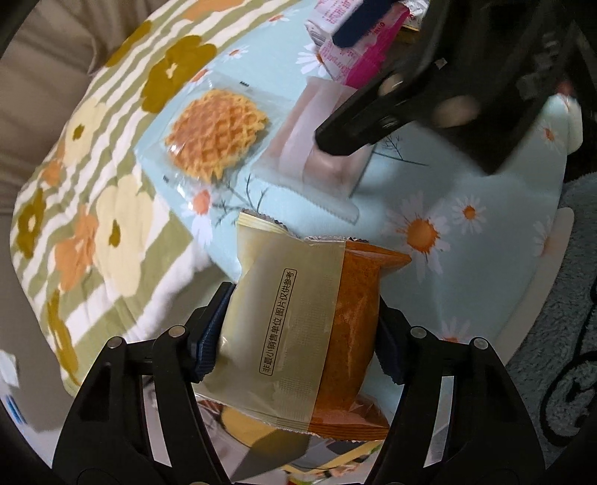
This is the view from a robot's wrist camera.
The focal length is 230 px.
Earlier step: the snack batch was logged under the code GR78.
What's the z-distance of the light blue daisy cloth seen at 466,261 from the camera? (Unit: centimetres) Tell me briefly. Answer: It's 15.3 cm away.
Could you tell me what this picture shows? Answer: A black gripper holds a packaged snack with a beige and orange wrapper above a light blue daisy-patterned surface, where a wrapped waffle and other packets lie near a second black gripper.
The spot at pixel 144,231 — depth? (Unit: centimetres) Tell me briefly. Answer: 39.3 cm, roughly.
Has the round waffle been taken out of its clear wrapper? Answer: No, the waffle is still inside its clear wrapper.
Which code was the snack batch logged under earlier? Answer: The snack batch was logged under the code GR78.
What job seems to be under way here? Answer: Wrapped snacks seem to be getting picked up or moved with grippers.
